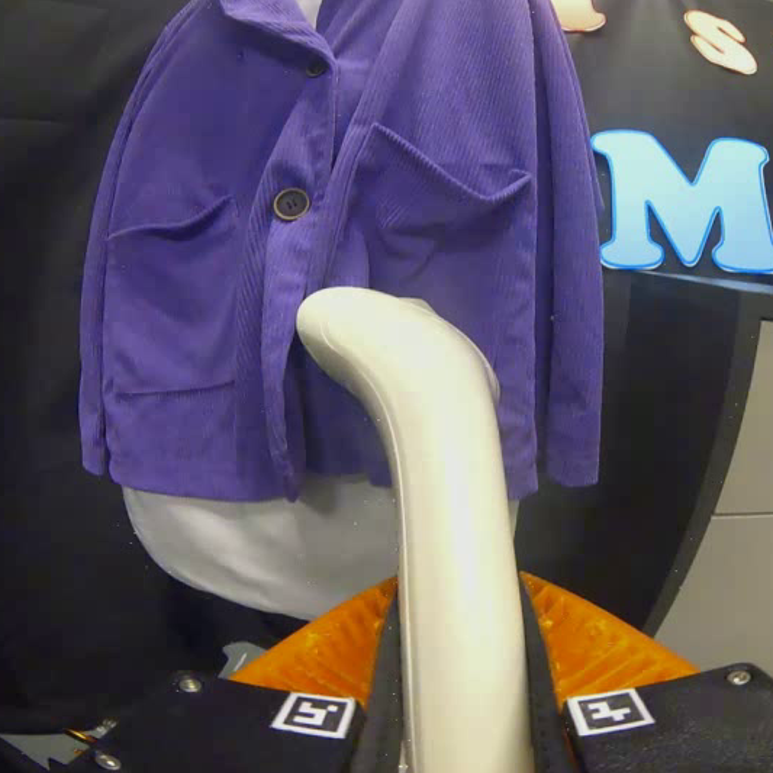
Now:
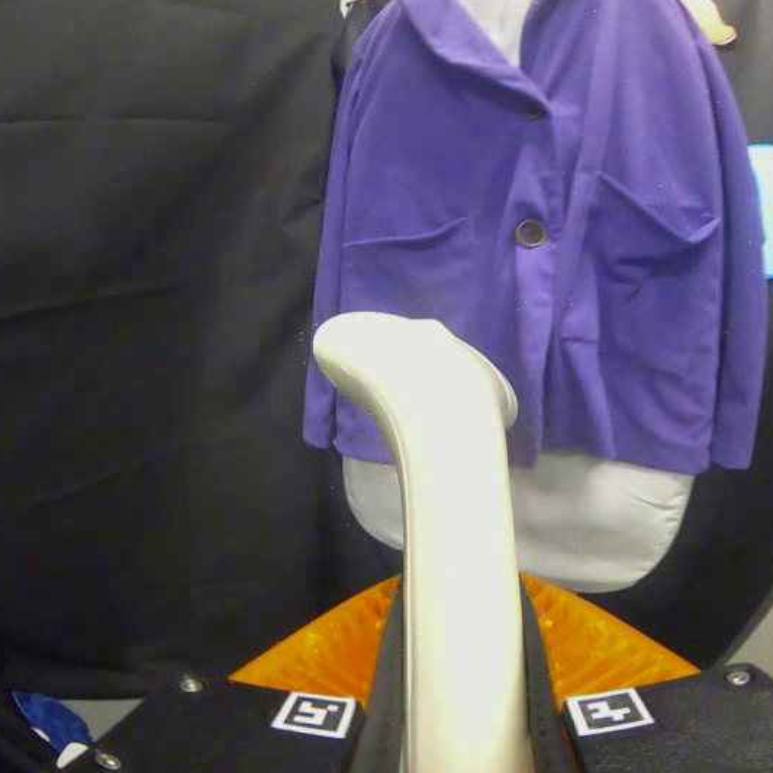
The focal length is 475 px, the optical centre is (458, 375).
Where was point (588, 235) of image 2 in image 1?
[356, 200]
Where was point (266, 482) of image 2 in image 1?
[100, 512]
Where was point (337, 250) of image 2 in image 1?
[101, 244]
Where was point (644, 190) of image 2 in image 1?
[437, 147]
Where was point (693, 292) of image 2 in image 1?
[498, 267]
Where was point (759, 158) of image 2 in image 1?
[614, 144]
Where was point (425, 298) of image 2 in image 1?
[185, 294]
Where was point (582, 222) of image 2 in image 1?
[349, 184]
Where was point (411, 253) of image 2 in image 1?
[174, 243]
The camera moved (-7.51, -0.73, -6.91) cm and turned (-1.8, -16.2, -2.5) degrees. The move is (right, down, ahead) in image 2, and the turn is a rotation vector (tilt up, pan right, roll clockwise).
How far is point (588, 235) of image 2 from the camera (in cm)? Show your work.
Match in image 1: (356, 200)
Lens distortion: too large to triangulate
Depth ≈ 33.1 cm
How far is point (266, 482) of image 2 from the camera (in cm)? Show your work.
Match in image 1: (100, 512)
Lens distortion: too large to triangulate
Depth ≈ 97.4 cm
